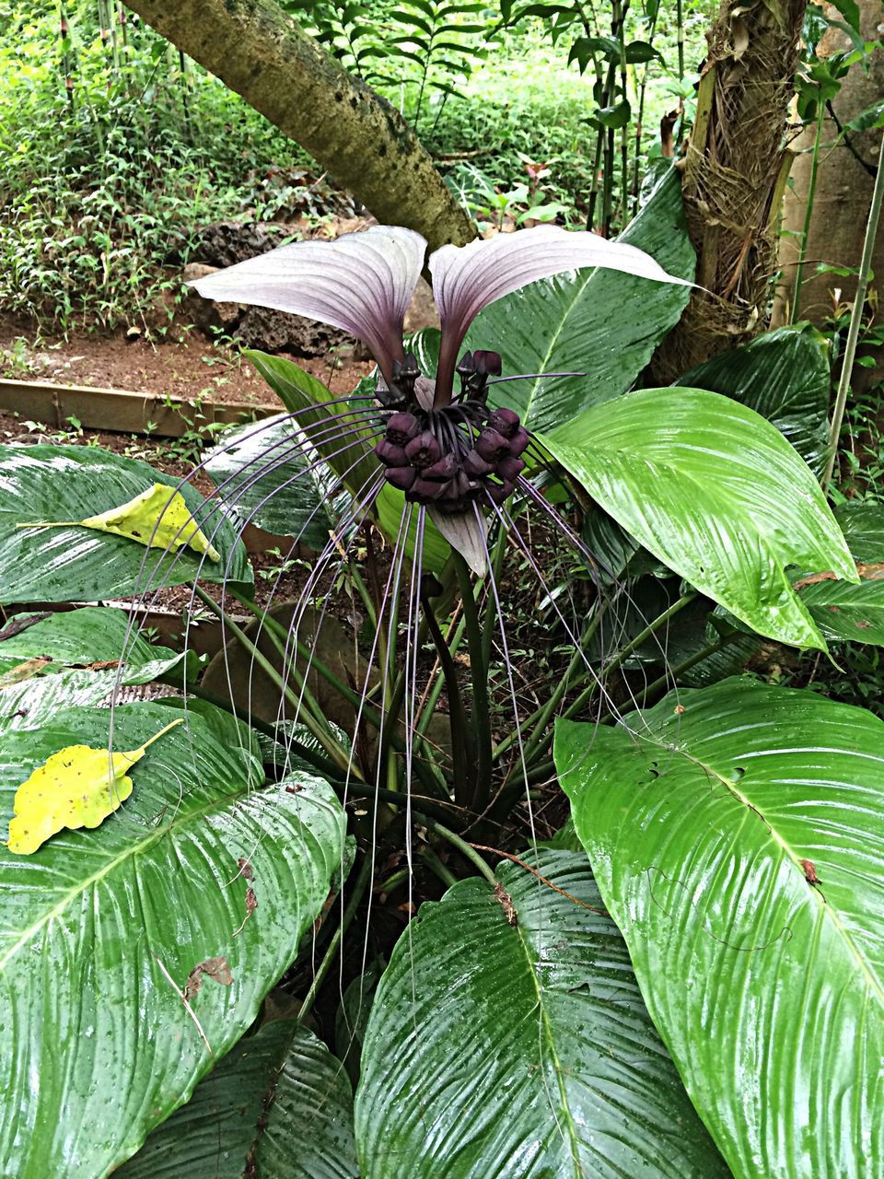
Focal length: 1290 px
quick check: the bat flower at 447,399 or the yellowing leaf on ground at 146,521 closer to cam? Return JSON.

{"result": "bat flower"}

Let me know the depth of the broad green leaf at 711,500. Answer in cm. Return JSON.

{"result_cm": 75.7}

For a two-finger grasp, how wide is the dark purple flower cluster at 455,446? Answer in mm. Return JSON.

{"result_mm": 87}

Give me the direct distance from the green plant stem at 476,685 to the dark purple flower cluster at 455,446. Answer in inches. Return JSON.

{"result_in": 8.8}

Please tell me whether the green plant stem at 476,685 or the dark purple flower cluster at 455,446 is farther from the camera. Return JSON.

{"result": "green plant stem"}

